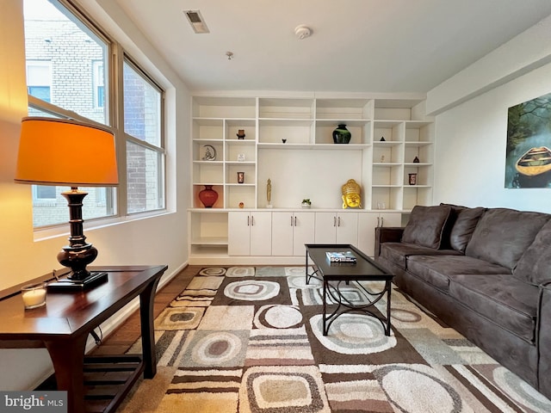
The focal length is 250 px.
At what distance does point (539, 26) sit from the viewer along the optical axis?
2080 millimetres

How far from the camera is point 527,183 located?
7.82ft

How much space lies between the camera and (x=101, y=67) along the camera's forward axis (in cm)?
199

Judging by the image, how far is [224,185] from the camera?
372cm

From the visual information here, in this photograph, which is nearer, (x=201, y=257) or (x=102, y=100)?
(x=102, y=100)

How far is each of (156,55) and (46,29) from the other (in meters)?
1.17

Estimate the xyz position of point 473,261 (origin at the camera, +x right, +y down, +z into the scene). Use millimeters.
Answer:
(1782, 493, 2215)

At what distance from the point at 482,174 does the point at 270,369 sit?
10.4ft

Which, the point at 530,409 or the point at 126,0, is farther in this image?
the point at 126,0

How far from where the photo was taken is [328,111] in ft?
13.0

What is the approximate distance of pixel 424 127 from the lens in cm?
396

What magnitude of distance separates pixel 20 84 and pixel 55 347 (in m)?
1.28

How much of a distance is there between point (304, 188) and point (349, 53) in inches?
79.2

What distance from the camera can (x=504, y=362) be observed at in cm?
150

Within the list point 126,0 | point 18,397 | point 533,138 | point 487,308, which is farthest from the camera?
point 533,138

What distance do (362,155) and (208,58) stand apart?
269cm

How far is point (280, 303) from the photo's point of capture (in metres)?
2.37

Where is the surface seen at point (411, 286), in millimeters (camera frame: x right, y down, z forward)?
(1343, 792, 2416)

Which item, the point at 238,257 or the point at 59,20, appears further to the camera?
the point at 238,257

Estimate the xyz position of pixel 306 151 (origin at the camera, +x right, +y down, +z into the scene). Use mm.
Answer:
(517, -914, 4043)

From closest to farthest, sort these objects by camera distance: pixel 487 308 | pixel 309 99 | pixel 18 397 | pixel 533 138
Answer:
1. pixel 18 397
2. pixel 487 308
3. pixel 533 138
4. pixel 309 99

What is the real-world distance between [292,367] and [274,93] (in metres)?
3.37

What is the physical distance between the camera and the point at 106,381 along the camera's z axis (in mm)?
1275
